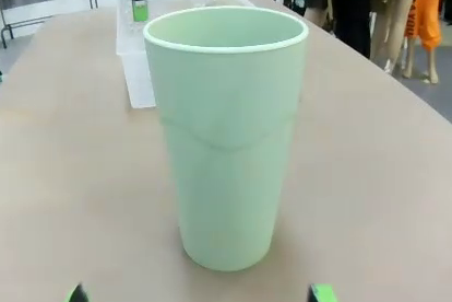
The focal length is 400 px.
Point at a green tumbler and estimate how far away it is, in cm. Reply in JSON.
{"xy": [227, 65], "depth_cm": 16.8}
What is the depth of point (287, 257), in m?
0.272
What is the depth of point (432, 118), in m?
0.424
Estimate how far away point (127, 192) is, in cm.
34.0
